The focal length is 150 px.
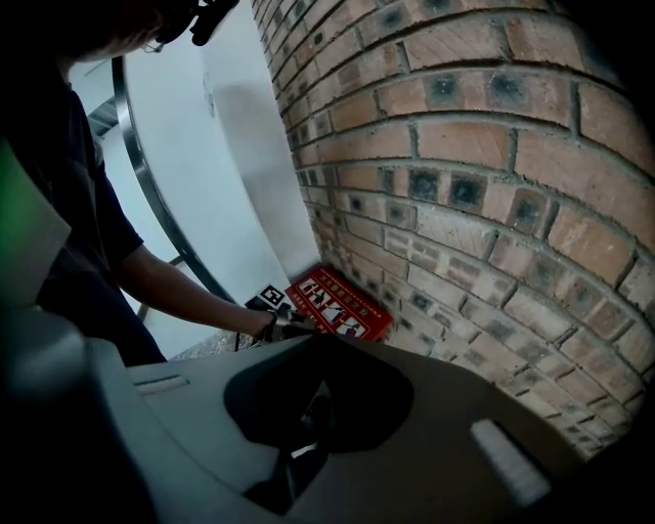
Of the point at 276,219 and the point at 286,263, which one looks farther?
the point at 286,263

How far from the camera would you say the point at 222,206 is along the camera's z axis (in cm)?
54.6

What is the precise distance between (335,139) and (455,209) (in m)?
0.264

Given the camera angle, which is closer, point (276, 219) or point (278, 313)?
point (278, 313)

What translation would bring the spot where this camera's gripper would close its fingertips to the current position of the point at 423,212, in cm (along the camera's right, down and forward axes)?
(15.6, -12.5, 10.6)

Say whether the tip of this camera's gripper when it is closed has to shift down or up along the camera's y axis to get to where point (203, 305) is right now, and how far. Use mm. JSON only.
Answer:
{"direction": "down", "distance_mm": 36}

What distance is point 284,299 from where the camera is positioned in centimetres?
39.3

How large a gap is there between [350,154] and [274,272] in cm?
69.1

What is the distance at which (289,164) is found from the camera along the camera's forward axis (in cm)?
47.5

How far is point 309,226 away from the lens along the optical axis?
62.5 centimetres

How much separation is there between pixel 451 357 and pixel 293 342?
1.408ft

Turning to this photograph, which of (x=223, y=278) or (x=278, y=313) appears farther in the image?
(x=223, y=278)

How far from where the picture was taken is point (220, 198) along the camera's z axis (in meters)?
0.529

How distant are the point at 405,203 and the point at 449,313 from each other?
22.9 centimetres

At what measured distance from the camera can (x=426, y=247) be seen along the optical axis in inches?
9.36

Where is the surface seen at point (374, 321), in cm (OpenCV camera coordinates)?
(13.4, 17.9, 41.2)

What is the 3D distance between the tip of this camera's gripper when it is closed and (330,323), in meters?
0.369

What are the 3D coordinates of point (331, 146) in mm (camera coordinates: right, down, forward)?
(9, -247, 299)

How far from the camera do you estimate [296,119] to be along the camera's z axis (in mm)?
334

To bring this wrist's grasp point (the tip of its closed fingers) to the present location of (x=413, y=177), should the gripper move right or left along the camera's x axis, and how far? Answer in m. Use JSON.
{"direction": "right", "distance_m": 0.135}

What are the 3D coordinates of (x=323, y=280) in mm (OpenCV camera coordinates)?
(-11, 85, 588)

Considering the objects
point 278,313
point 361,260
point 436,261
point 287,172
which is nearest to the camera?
point 436,261

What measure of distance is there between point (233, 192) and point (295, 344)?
0.661m

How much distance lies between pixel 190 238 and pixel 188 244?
2.7 centimetres

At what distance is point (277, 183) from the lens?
1.619 ft

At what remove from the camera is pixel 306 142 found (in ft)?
1.175

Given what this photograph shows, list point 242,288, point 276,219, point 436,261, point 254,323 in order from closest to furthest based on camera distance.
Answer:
1. point 436,261
2. point 254,323
3. point 276,219
4. point 242,288
